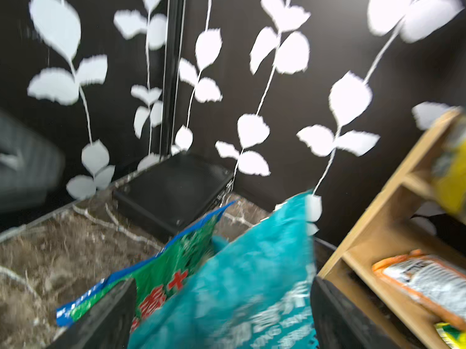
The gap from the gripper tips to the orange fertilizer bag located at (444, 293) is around 336 millimeters.
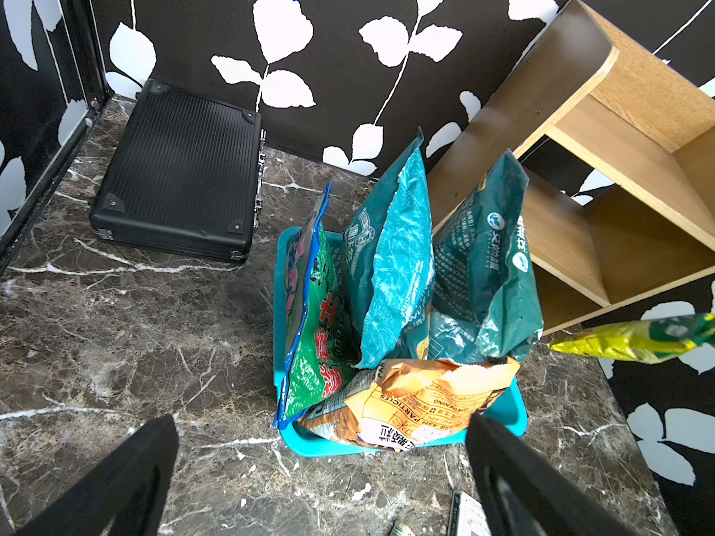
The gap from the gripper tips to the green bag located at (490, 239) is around 274 millimeters.
